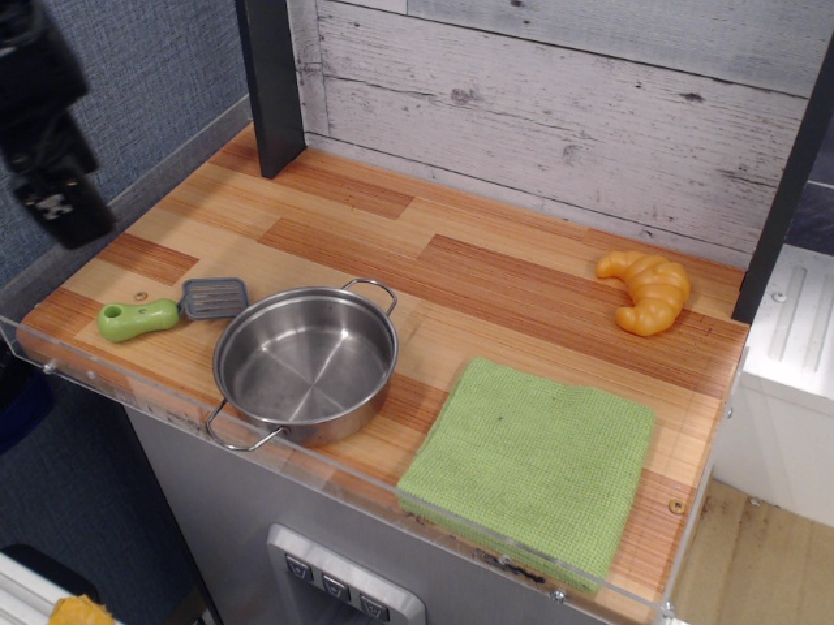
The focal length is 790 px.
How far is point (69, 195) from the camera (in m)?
0.355
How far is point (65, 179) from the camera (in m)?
0.348
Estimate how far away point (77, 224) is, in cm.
37.7
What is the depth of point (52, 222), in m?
0.366
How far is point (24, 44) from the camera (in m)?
0.327
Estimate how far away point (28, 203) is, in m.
0.349
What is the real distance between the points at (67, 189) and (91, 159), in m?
0.076
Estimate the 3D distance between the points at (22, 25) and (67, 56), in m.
0.022
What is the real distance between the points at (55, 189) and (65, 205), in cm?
0.8
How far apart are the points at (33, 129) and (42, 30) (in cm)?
4.1
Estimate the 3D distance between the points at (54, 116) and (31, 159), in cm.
2.7
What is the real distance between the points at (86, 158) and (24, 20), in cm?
10.6
